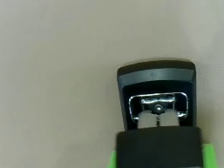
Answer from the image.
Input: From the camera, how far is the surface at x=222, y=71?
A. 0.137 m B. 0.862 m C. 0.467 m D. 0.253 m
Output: A.
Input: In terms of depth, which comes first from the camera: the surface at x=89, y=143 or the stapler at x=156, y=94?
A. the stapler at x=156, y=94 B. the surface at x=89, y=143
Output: A.
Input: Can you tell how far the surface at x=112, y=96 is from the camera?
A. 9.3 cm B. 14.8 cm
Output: B.
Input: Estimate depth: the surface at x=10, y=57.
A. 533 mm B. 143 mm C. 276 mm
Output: B.
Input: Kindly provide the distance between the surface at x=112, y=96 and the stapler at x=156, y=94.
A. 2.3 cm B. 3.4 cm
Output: A.
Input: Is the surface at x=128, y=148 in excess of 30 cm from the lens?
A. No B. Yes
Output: A.
